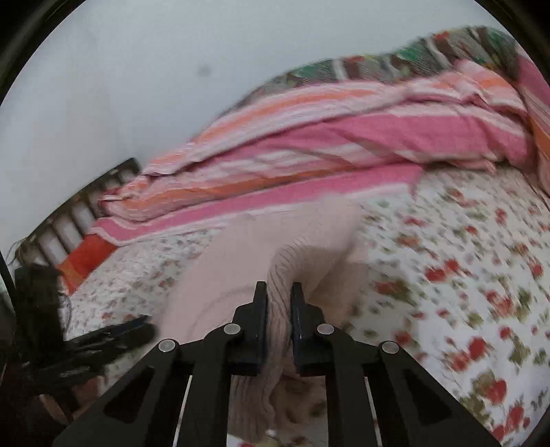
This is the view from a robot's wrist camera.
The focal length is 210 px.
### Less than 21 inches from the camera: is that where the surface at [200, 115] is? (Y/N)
N

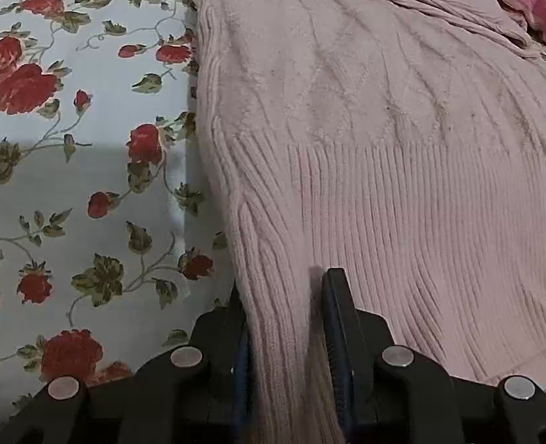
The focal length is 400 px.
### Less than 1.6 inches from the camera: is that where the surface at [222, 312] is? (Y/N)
N

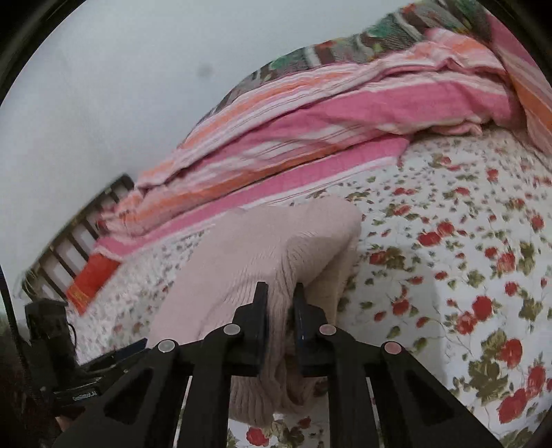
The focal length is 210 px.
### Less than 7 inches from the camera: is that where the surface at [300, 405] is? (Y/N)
Y

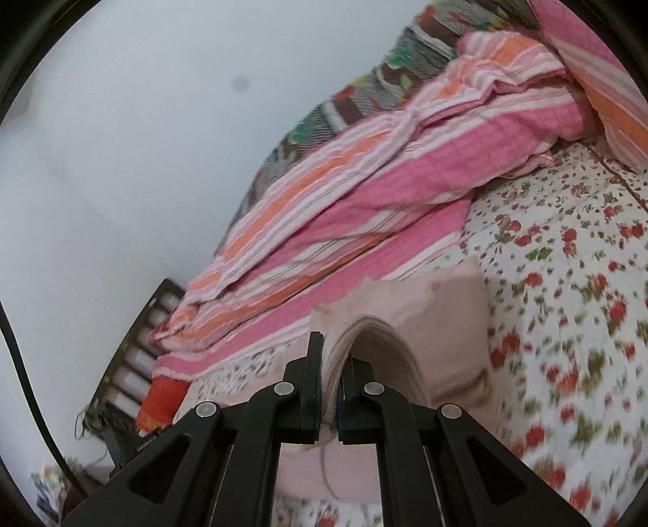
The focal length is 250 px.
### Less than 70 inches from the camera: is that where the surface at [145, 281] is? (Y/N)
Y

